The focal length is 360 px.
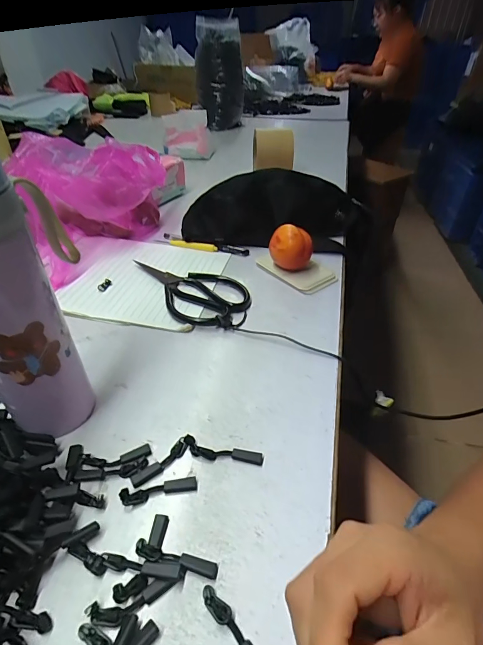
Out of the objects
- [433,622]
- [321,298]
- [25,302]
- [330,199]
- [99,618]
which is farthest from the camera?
[330,199]

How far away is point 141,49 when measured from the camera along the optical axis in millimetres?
1639

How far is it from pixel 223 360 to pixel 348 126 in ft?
4.149

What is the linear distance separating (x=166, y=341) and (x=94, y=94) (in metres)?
1.504

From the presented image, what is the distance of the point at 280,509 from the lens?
0.257 m

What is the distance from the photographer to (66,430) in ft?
0.994

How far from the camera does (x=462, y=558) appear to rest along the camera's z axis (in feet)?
0.588

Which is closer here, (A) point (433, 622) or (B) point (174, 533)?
(A) point (433, 622)

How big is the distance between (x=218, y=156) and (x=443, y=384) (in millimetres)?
1414

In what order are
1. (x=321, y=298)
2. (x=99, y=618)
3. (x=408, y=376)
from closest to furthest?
(x=99, y=618) → (x=321, y=298) → (x=408, y=376)

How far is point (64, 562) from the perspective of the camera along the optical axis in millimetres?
231

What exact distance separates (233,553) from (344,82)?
2.852m

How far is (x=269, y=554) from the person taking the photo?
23.5 cm

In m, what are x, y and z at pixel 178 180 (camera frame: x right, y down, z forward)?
(-0.123, -0.277, 0.705)

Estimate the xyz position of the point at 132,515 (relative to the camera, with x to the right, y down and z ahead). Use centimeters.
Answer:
(-7.7, 13.7, 25.5)

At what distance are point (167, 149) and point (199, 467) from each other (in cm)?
85.6

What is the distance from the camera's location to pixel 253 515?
0.254 meters

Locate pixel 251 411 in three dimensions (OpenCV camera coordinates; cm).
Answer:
(0.9, 8.0, 32.3)

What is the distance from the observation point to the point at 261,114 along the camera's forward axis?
1420 millimetres

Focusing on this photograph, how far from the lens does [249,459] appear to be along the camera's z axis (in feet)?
0.933

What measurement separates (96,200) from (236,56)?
0.881 m

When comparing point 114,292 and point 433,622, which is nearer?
point 433,622

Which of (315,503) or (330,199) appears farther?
(330,199)
